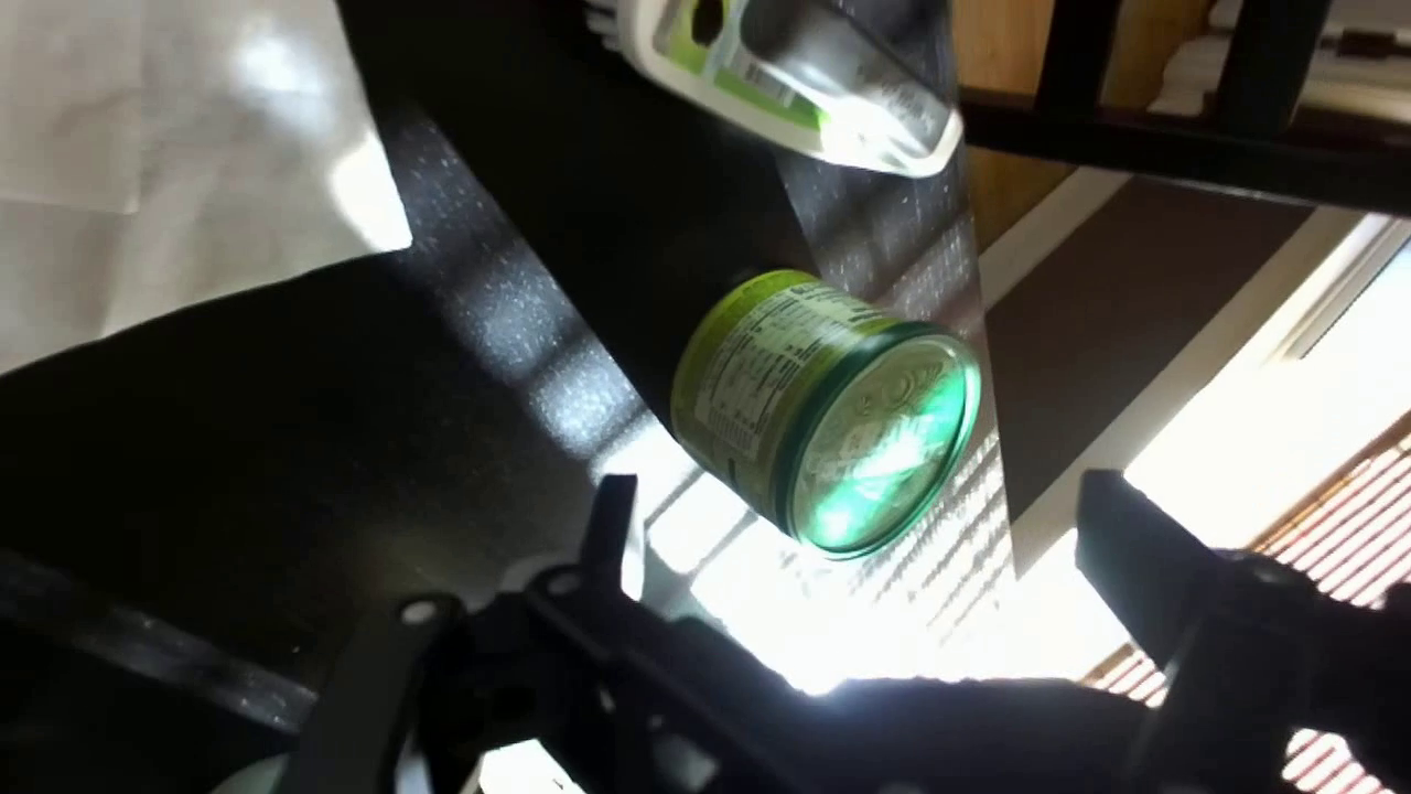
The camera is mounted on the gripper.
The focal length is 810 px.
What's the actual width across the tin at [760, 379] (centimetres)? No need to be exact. roughly 10 cm
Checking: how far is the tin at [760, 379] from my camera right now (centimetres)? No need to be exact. roughly 26 cm
